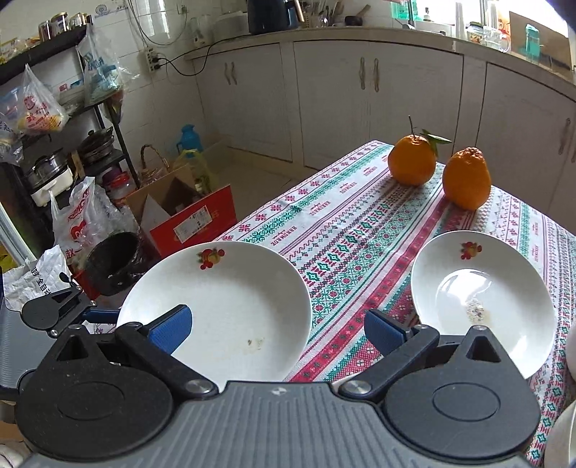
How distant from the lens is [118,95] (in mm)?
934

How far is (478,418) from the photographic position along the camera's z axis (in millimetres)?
36

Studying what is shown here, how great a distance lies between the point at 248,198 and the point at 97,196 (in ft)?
2.631

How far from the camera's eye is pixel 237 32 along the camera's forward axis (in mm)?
1143

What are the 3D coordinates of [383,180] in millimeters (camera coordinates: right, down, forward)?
(171, -108, 405)

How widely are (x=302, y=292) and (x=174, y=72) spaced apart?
1.767 m

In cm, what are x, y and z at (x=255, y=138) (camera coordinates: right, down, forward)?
(-14.3, -66.1, 153.8)

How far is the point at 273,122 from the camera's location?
53.66 inches

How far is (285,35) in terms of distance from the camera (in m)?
0.938

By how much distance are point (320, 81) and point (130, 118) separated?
3.726 ft

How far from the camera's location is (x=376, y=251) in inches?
11.60

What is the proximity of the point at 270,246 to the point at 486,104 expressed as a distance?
92.6cm

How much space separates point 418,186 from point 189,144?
1.463 metres

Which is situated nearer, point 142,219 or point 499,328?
point 499,328

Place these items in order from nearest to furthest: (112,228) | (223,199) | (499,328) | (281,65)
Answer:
1. (499,328)
2. (223,199)
3. (112,228)
4. (281,65)

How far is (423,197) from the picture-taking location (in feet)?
1.190

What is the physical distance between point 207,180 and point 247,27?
908 mm

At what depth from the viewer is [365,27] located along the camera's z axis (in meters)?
0.709

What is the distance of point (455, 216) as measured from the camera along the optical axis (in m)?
0.324

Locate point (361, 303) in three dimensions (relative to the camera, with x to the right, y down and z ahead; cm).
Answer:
(8.0, 5.5, 24.8)

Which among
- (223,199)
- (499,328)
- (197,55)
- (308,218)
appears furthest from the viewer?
(197,55)

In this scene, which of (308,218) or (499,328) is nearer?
(499,328)

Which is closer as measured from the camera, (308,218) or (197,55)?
(308,218)
